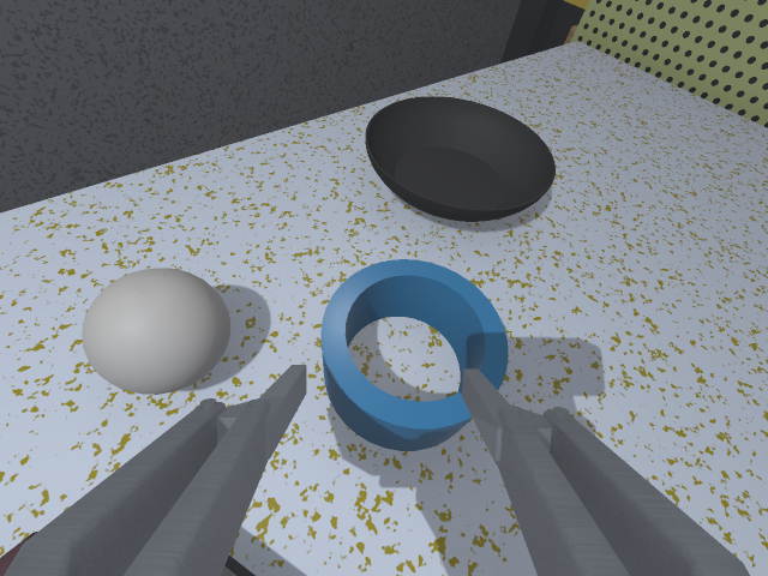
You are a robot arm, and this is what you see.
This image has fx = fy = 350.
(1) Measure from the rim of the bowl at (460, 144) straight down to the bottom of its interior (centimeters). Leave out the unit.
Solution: 4
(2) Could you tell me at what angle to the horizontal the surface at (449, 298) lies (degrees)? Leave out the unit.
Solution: 90
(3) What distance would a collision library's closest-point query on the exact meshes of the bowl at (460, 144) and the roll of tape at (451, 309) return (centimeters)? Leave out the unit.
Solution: 6
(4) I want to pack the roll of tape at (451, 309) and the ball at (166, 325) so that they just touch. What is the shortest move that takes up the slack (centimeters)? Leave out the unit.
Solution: 5
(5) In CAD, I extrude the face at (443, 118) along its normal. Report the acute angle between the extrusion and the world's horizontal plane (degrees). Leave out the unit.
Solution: 37
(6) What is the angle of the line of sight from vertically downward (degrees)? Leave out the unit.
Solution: 36
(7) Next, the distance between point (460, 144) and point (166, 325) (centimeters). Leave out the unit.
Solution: 32
